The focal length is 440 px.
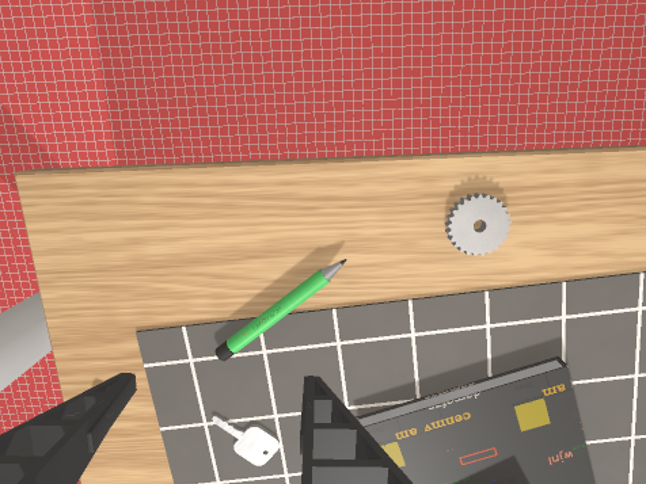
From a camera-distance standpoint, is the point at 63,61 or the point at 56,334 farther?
the point at 63,61

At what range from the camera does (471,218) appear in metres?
0.276

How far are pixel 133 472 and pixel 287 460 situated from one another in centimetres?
11.8

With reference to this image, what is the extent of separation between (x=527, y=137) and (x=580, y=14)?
261 millimetres

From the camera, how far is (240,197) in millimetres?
283

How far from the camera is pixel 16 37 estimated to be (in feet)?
2.983

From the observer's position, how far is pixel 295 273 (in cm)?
29.6

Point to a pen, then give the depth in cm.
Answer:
(277, 311), 28.9 cm

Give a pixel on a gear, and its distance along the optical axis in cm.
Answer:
(487, 229), 27.8 cm

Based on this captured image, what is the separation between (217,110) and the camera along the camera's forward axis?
94.1 cm

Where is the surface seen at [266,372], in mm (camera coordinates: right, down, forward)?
(-40, 93, 312)

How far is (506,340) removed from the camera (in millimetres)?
304

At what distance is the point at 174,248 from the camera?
292 mm

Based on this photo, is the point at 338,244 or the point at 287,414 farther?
the point at 287,414

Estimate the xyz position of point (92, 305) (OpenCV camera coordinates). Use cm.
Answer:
(-15.8, 4.4, 30.3)

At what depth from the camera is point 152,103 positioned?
939 millimetres

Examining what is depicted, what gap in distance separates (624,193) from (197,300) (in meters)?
0.292

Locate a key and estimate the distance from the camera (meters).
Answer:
[251,441], 0.323 meters

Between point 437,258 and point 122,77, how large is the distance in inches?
34.82
